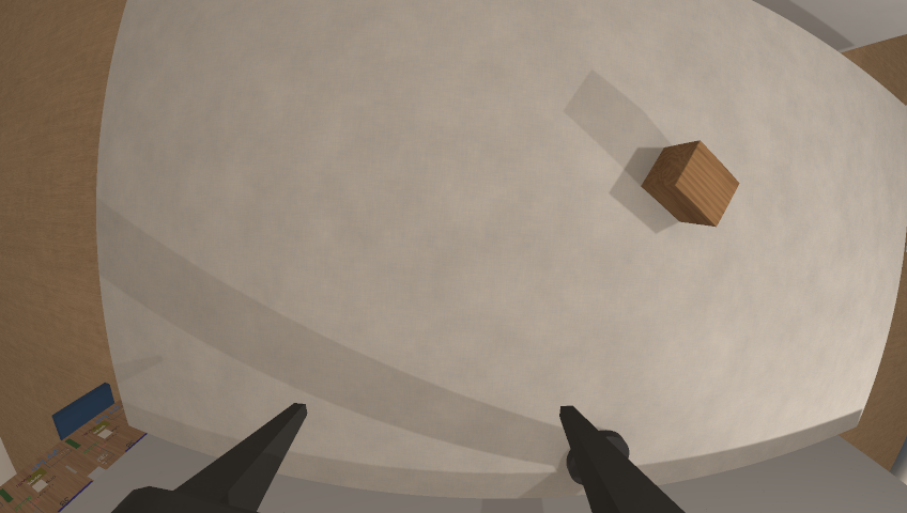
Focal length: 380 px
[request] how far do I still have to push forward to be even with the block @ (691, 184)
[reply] 24 cm
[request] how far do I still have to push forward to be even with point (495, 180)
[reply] 32 cm
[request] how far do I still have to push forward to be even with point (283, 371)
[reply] 31 cm
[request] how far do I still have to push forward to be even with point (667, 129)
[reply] 32 cm
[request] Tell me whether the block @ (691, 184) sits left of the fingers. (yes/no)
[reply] no
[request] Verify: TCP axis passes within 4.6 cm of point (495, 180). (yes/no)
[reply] no
